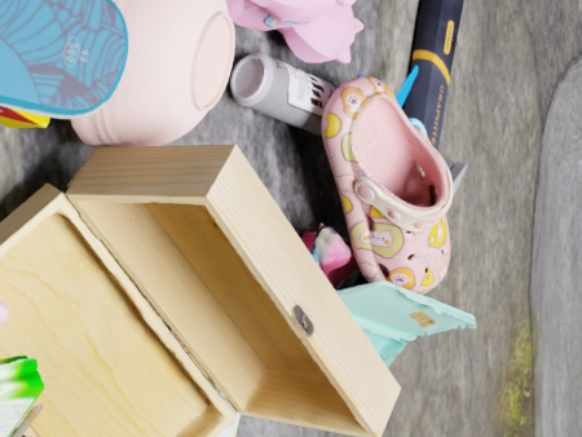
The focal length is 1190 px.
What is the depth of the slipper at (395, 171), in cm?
93.8
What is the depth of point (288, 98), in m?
0.922
